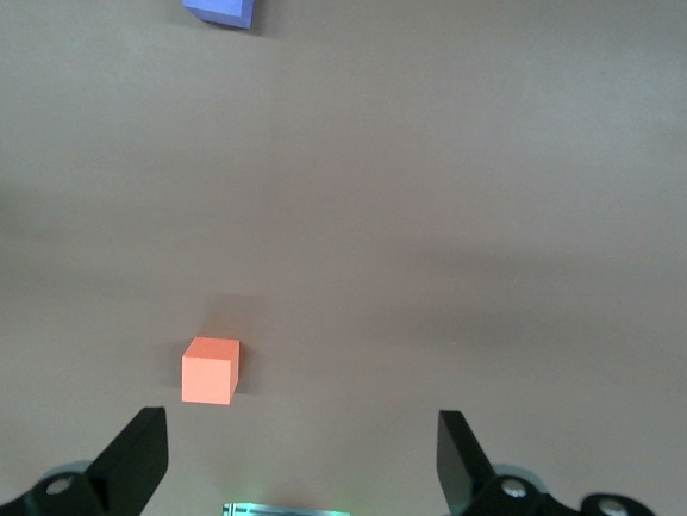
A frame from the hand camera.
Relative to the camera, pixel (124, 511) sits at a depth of 12.0cm.
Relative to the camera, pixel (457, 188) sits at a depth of 58.1cm.
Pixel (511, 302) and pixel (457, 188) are 17.4cm apart.
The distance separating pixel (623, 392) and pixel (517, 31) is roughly 52.0cm.
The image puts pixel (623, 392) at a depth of 66.9cm.
